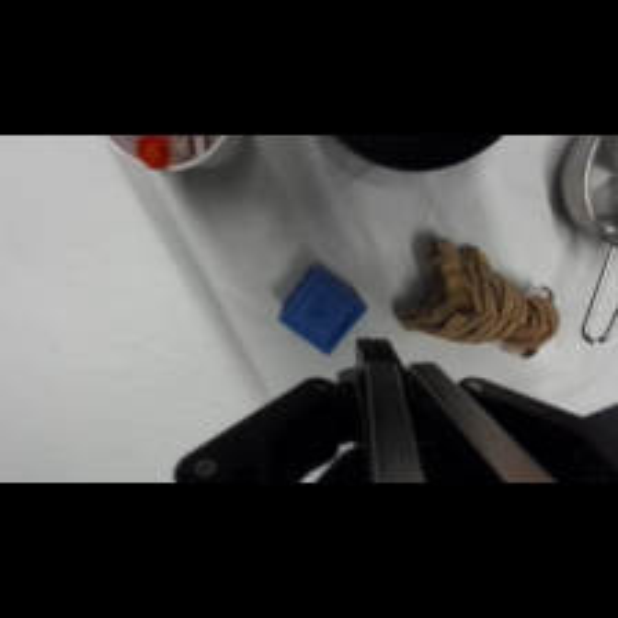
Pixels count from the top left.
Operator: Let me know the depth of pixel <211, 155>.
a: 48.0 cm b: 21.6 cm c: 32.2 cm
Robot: b: 21.6 cm
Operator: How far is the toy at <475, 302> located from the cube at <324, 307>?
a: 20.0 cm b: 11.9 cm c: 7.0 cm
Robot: b: 11.9 cm
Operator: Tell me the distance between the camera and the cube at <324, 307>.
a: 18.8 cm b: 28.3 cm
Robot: b: 28.3 cm
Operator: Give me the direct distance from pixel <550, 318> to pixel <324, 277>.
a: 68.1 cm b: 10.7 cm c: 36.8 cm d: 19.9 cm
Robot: d: 19.9 cm
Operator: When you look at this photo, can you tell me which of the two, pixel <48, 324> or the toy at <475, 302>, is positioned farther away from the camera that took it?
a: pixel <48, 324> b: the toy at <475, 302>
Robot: a: pixel <48, 324>
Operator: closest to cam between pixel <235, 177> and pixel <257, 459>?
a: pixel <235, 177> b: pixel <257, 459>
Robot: b: pixel <257, 459>
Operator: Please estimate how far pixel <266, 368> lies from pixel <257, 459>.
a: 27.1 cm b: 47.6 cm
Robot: a: 27.1 cm
